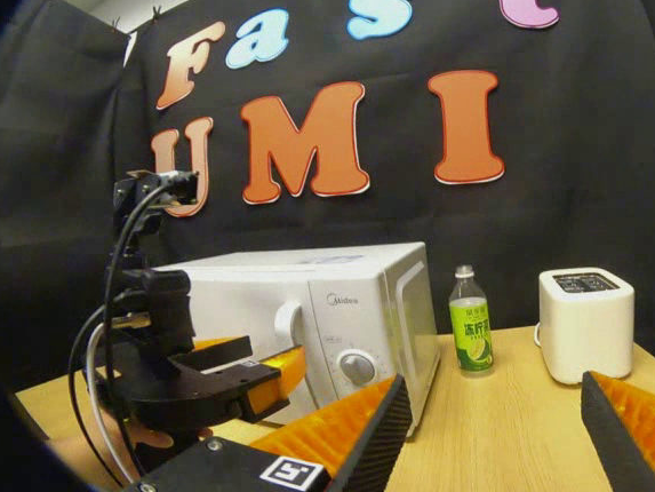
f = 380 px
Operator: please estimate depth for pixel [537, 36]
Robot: 24.1 in from the camera.
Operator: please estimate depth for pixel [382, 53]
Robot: 30.1 in from the camera.
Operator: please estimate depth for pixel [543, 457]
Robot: 10.7 in from the camera.
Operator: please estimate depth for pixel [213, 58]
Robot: 38.2 in from the camera.
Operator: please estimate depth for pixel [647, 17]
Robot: 18.7 in from the camera.
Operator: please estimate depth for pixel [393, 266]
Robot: 15.9 in from the camera.
